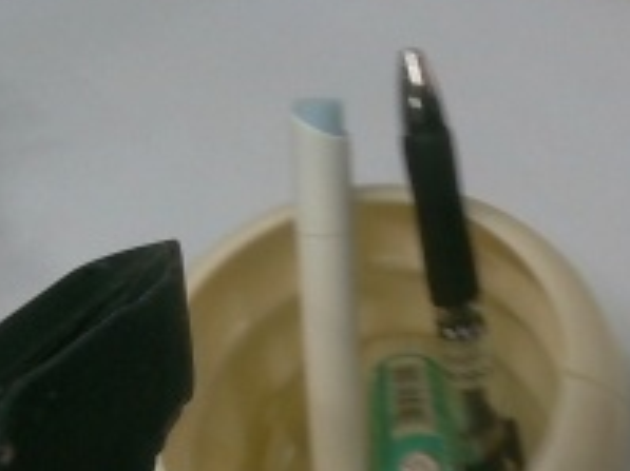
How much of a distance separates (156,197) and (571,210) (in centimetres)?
17.6

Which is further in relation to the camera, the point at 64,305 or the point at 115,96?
the point at 115,96

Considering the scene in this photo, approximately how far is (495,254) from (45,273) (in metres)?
0.210

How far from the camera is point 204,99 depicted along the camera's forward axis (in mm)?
351

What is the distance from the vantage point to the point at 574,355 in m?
0.122

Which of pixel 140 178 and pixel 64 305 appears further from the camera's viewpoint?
pixel 140 178

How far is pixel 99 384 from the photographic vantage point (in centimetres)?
7.2

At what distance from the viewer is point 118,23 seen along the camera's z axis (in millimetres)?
408

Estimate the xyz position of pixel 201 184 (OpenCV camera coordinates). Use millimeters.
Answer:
(-47, -22, 314)

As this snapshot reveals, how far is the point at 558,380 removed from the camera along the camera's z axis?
12.2 centimetres

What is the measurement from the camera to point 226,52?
14.67 inches

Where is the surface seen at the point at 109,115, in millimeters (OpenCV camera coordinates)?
(-96, -58, 357)

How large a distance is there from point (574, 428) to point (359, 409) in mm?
52

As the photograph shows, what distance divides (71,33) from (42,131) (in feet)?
0.261

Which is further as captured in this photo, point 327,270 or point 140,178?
point 140,178

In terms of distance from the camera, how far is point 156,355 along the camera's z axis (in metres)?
0.081

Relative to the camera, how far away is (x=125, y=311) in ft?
0.249

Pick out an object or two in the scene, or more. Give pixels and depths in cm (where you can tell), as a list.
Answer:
- holder (577, 453): 11.4 cm
- green-labelled marker (419, 469)
- black pen (438, 191): 13.9 cm
- white pen (327, 295): 15.1 cm
